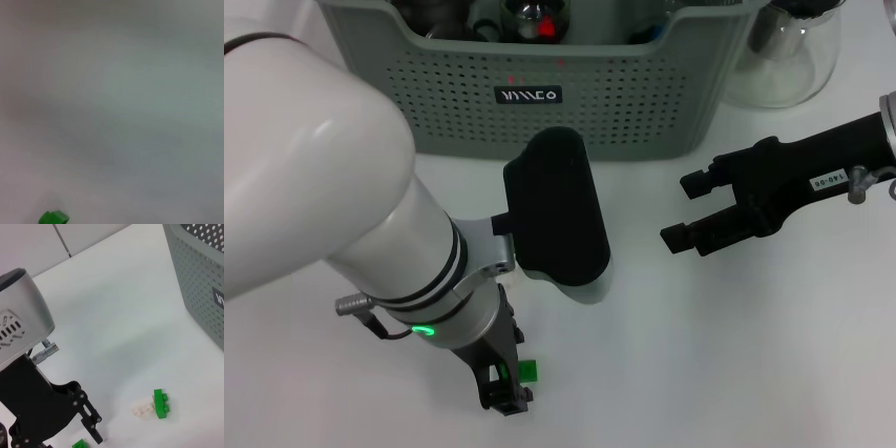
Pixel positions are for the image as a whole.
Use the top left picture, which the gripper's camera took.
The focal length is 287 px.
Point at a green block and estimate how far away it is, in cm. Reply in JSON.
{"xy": [54, 218], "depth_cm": 18.4}
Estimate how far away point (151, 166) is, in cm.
20.4
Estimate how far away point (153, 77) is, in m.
0.221
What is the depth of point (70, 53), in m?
0.225
